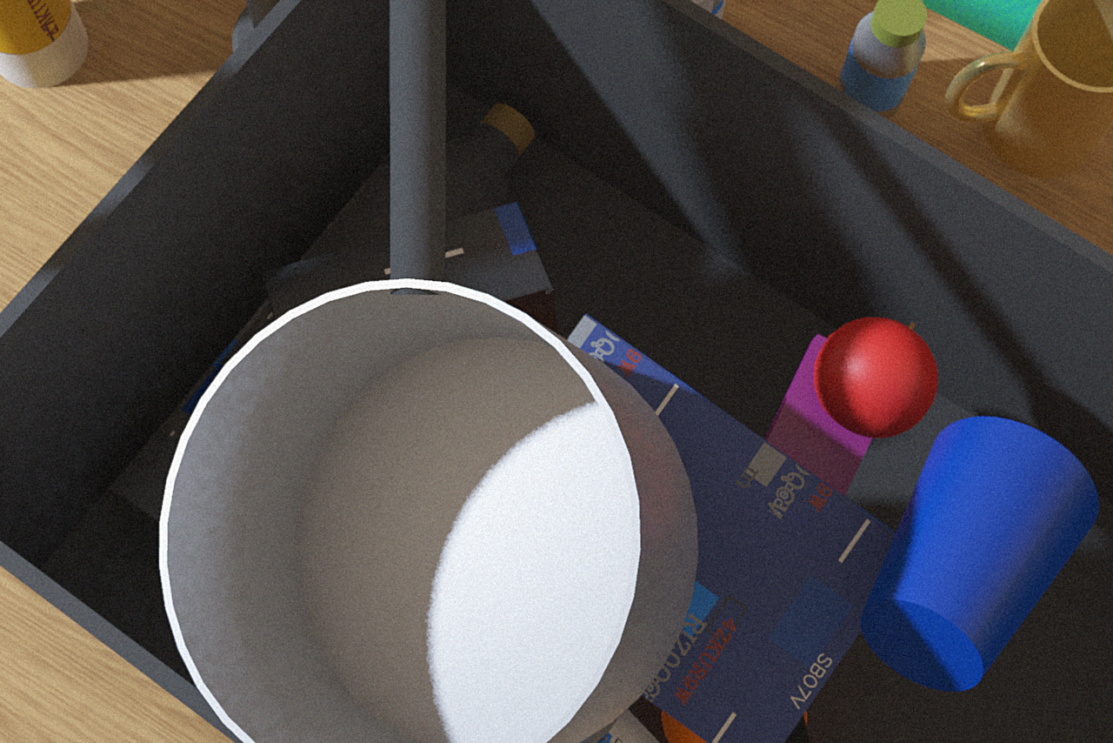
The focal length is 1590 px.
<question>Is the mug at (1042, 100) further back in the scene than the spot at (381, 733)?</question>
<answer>Yes.</answer>
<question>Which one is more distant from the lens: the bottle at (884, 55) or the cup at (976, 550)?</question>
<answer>The bottle.</answer>
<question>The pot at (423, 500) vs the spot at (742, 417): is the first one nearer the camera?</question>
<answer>Yes.</answer>
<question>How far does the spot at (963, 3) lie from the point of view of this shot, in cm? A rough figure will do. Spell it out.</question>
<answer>One hundred eighty-seven centimetres.</answer>
